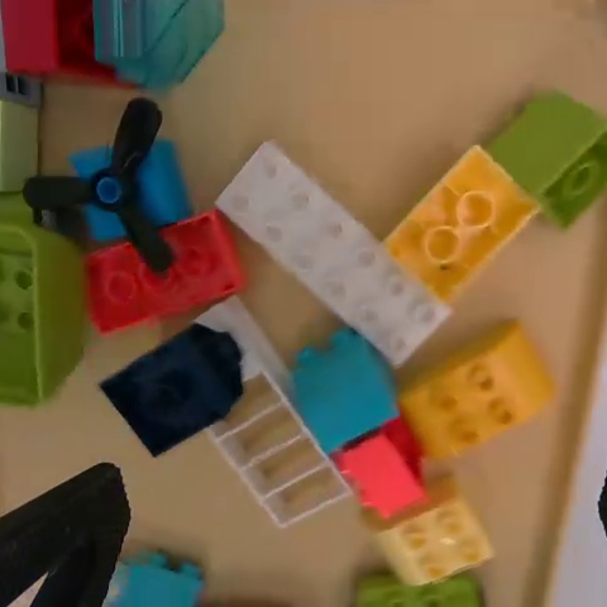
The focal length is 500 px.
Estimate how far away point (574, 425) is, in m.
0.214
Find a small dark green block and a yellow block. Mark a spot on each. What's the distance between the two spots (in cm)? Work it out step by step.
Small dark green block: pixel (459, 584), depth ≈ 22.1 cm
Yellow block: pixel (476, 208), depth ≈ 17.8 cm
Offset in the image plane ≈ 16.1 cm
Depth offset = 22.1 - 17.8 = 4.3 cm
Distance = √(offset in the image plane² + depth offset²) = √(16.1² + 4.3²) = 16.7 cm
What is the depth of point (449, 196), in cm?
17.9
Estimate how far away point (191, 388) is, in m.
0.172
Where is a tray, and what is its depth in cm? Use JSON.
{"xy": [374, 91], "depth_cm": 19.1}
